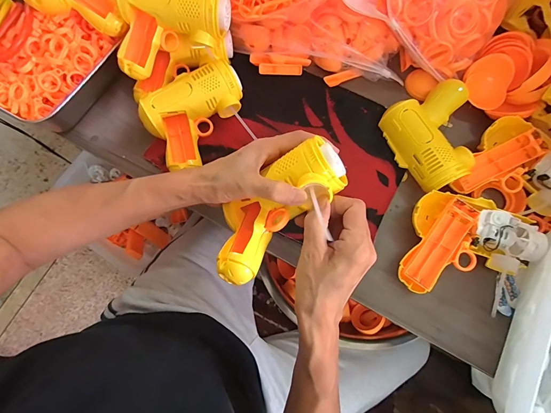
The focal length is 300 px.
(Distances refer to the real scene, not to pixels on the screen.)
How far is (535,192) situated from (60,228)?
52.9cm

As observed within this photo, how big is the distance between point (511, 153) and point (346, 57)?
243mm

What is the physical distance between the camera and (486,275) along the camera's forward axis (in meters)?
0.355

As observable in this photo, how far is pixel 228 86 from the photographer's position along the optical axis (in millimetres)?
381

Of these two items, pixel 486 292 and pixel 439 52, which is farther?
pixel 439 52

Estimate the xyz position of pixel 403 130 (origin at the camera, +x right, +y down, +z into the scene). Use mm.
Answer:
(165, -97, 382)

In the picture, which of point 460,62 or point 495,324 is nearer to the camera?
point 495,324

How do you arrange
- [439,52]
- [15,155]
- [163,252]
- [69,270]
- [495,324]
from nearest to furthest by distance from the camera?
1. [495,324]
2. [439,52]
3. [163,252]
4. [69,270]
5. [15,155]

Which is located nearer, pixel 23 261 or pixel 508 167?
pixel 23 261

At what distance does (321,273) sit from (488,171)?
26.9cm

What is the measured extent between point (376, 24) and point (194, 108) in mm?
268

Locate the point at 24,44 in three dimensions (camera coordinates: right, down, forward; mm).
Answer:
(-310, -201, 369)

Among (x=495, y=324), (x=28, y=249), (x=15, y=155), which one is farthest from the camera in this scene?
(x=15, y=155)

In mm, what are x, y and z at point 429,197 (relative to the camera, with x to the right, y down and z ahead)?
(186, -11, 359)

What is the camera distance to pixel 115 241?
626 millimetres

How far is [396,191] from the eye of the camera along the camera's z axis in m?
0.393

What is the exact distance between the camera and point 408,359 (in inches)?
19.59

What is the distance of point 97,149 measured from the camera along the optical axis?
426mm

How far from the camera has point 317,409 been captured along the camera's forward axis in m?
0.273

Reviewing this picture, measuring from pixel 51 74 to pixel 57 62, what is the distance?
0.018 meters

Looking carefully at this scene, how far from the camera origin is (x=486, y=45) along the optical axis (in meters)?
0.403

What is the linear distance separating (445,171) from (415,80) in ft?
0.518

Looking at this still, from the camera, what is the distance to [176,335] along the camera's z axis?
1.096 ft
